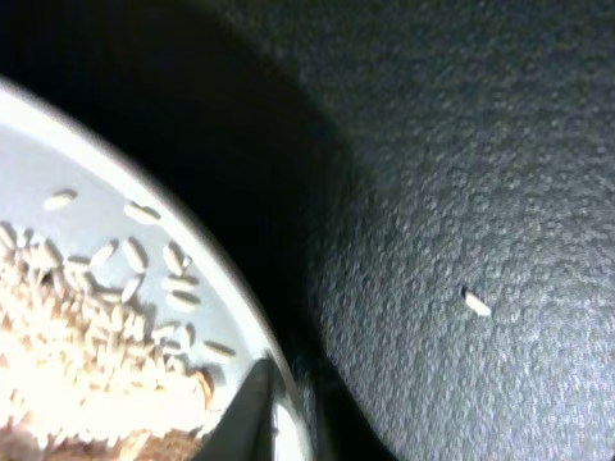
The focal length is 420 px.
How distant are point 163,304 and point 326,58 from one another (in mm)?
65

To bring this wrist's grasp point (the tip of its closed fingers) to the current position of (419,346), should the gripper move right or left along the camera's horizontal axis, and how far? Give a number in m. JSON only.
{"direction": "right", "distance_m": 0.029}

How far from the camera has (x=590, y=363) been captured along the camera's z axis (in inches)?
3.63

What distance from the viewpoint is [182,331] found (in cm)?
9.8

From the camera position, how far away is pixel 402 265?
9.0 cm

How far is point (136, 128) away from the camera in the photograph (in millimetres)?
87

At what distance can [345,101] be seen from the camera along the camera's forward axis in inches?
3.16

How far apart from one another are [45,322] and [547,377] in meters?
0.117

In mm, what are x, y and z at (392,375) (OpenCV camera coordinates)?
(20, 35, 99)

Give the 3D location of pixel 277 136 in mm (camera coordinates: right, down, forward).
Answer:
(-6, -19, 84)

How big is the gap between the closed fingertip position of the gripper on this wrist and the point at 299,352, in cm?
0.7

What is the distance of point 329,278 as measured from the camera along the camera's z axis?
93 millimetres

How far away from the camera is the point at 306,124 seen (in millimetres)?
83

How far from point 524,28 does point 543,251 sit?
43mm

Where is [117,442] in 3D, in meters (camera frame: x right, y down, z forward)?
(-0.048, 0.053, 0.102)

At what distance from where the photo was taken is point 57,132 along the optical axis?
87mm

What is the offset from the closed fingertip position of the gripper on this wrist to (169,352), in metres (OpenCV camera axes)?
(-0.030, -0.005, 0.003)

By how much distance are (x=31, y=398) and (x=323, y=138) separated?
9.5 cm

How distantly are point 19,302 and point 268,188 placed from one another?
66mm

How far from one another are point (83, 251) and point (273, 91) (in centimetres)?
5.7

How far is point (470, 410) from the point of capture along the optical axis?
0.100m
